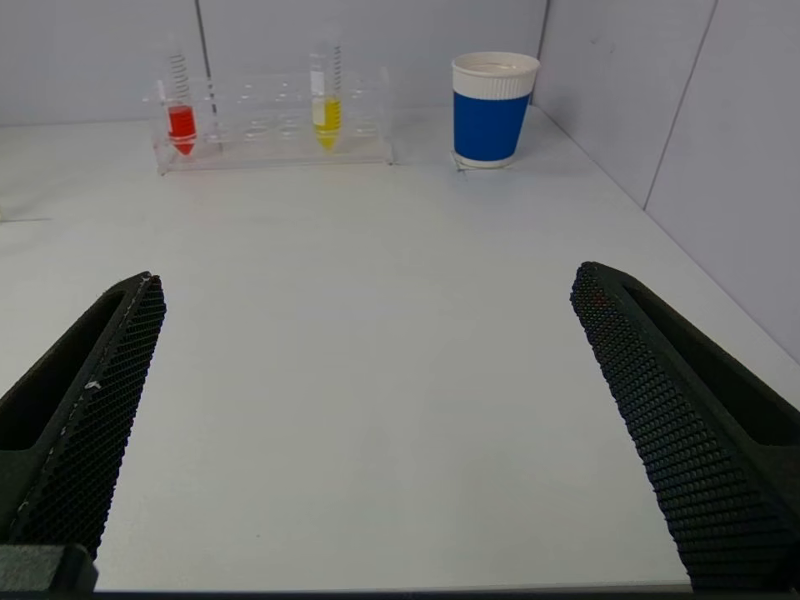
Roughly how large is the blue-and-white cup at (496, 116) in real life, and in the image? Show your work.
Physical size ≈ 11.0 cm
Edges: (496, 52), (496, 167)
Size in pixels = 167 - 52 = 115 px
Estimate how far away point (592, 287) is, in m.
0.115
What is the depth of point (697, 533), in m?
0.081
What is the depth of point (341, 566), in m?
0.220
